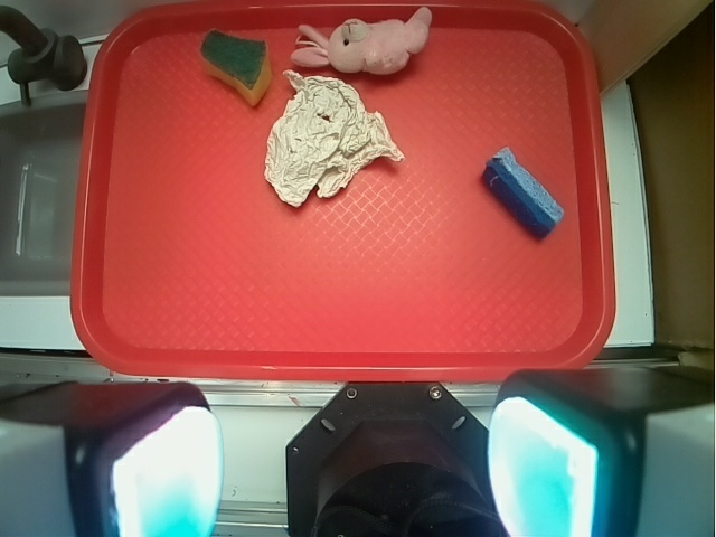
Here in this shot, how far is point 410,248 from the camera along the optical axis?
282 millimetres

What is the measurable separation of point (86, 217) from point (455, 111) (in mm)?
307

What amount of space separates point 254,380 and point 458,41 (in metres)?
0.320

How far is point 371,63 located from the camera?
0.883 feet

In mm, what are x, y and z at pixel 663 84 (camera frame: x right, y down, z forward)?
(252, -147, 255)

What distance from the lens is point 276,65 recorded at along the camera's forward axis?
11.67 inches

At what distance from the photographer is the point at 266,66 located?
0.282 meters

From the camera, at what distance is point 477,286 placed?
279 millimetres

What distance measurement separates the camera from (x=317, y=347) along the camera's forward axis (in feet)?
0.920

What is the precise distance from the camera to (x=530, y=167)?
0.283 m

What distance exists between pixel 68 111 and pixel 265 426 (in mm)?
332

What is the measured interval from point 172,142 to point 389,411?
0.887 feet

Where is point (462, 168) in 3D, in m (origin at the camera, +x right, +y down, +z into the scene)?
(0.095, -0.082, 0.285)

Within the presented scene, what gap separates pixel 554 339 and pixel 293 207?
224 mm

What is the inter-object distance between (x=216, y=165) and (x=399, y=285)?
174 mm

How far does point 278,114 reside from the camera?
0.961 ft

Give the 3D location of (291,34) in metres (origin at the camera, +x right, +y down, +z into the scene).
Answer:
(-0.041, -0.201, 0.300)

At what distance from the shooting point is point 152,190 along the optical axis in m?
0.295
